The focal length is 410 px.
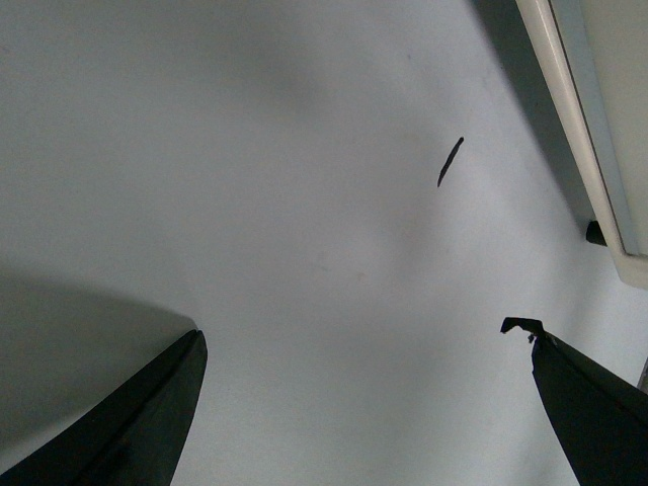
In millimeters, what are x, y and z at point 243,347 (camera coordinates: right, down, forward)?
(-22, 27, 112)

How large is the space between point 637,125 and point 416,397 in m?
0.138

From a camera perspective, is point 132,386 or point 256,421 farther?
point 256,421

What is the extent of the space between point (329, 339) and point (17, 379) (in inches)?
3.30

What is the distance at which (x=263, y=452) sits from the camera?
125 mm

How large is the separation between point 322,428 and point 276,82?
11.3 centimetres

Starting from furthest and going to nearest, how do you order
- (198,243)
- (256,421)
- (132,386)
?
1. (256,421)
2. (198,243)
3. (132,386)

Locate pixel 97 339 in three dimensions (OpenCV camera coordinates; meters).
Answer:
(-0.050, 0.020, 0.088)

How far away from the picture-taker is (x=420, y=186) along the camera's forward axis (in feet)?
0.496

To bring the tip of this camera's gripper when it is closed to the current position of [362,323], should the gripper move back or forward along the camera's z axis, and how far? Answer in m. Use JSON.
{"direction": "forward", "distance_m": 0.043}

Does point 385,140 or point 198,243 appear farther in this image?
point 385,140

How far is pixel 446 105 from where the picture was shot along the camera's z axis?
0.151 metres

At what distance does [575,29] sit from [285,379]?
0.139m

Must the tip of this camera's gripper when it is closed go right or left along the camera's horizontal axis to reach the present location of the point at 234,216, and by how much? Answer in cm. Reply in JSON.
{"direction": "left", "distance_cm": 3.2}

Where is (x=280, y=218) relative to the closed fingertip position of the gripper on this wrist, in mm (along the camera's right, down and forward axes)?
(-21, -30, 10)

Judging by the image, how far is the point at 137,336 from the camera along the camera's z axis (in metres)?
0.093

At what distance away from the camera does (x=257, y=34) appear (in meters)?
0.096

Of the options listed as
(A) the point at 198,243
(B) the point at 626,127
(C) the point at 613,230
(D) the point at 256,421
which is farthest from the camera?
(C) the point at 613,230

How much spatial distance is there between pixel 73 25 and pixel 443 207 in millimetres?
134

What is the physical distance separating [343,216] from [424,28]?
0.070 meters

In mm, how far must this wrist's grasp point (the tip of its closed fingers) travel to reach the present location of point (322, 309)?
29

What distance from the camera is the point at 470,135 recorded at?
166 millimetres

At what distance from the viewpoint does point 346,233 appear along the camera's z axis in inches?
5.11

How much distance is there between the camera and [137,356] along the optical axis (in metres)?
0.094

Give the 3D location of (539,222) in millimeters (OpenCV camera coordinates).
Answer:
(126, -16, 235)

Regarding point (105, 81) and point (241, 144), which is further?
point (241, 144)

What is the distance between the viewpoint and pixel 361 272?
0.139 meters
